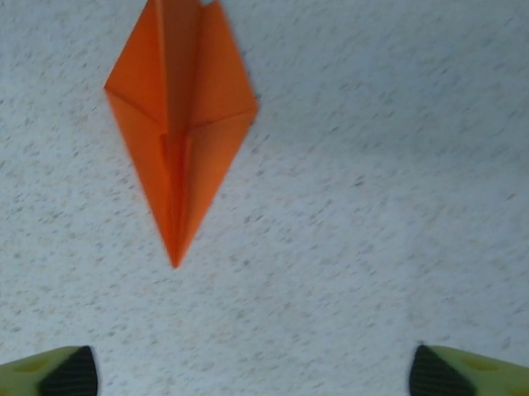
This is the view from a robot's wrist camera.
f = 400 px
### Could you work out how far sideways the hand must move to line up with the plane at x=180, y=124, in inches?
It's 2.0 inches left.

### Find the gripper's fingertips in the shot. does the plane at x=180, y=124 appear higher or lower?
The plane at x=180, y=124 is higher in the shot.

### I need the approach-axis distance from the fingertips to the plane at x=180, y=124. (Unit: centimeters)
That'd be 21.7 centimeters.

